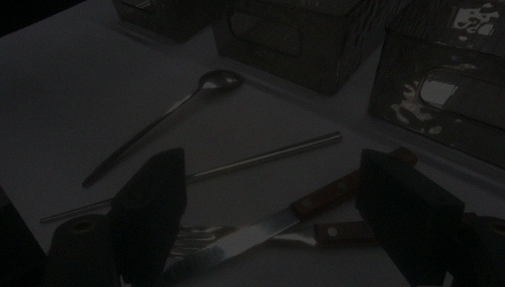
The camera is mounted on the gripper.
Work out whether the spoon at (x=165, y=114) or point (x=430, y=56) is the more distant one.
The spoon at (x=165, y=114)
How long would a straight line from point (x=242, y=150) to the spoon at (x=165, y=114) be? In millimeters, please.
About 89 millimeters
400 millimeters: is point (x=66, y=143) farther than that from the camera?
Nope
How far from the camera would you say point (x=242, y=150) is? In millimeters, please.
About 235 millimeters
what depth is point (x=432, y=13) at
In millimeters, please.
About 275 millimeters
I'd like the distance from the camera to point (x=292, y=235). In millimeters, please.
About 178 millimeters
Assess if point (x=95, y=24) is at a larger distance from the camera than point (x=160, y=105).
Yep
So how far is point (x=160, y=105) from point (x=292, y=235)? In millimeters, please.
About 186 millimeters
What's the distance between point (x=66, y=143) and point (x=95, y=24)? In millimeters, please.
About 251 millimeters
